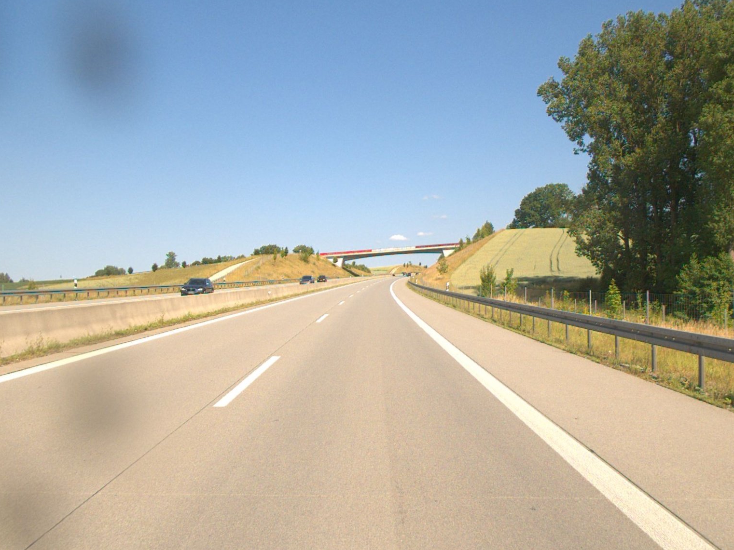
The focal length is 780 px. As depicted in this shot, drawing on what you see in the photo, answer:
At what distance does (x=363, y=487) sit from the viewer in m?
5.70

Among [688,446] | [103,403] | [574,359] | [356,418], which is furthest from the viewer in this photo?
[574,359]

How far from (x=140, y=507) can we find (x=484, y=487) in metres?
2.46

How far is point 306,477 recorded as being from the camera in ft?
19.8

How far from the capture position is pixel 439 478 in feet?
19.8

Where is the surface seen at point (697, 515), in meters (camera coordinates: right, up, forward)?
(2.21, -1.53, 5.16)

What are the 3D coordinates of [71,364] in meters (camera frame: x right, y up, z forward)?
(-5.12, -1.49, 13.63)

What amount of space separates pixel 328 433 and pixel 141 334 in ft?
46.0

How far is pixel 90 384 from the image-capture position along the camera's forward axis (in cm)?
1110

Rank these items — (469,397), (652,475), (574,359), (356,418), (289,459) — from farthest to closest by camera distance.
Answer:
(574,359)
(469,397)
(356,418)
(289,459)
(652,475)

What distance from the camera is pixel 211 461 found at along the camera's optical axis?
21.7 feet

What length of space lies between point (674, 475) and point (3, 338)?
39.3ft

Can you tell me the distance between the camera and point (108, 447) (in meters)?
7.05

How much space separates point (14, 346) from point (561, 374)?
9811mm

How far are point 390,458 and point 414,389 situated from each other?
414cm

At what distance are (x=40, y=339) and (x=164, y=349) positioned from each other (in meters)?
2.44

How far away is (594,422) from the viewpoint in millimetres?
8482

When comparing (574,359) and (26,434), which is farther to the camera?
(574,359)

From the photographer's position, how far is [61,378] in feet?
38.7

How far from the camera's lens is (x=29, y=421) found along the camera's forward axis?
8261mm

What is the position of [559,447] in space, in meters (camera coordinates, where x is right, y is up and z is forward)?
(1.77, -1.52, 7.14)

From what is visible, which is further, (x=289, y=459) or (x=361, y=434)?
(x=361, y=434)

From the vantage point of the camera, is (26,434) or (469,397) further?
(469,397)
